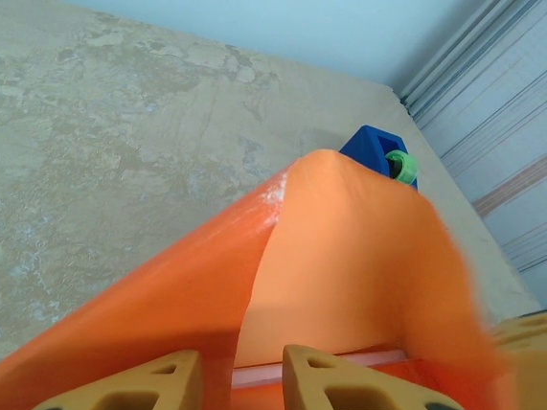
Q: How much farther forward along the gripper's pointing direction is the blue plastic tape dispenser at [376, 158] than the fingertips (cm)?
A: 31
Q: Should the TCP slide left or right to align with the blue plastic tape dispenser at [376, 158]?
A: right
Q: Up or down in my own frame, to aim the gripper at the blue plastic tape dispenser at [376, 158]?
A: down
